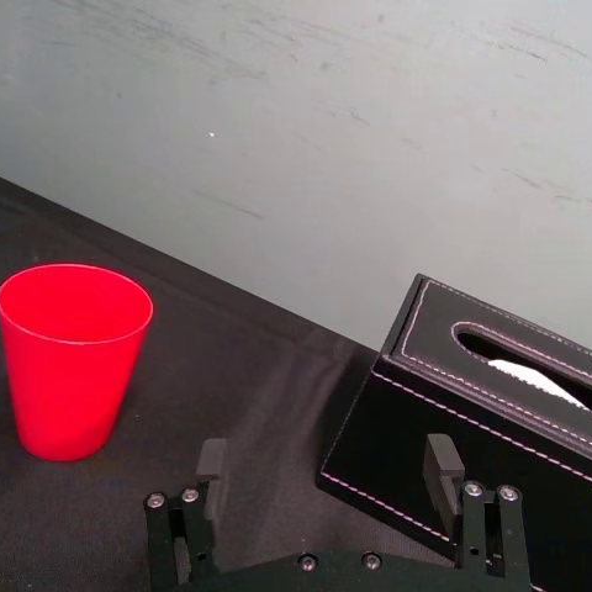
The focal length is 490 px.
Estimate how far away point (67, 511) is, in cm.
21.7
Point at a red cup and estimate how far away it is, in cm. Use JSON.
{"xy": [75, 320], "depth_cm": 25.4}
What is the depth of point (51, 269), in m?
0.230
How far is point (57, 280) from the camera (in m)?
0.236
